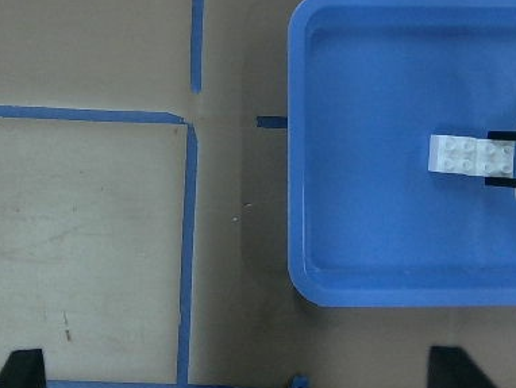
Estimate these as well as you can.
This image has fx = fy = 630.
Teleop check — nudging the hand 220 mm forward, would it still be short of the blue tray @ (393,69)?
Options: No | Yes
Yes
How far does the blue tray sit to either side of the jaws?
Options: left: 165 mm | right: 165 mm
right: 165 mm
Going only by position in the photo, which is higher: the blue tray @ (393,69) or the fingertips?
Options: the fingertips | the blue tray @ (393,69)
the blue tray @ (393,69)
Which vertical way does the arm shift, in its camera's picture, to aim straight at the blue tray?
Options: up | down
up
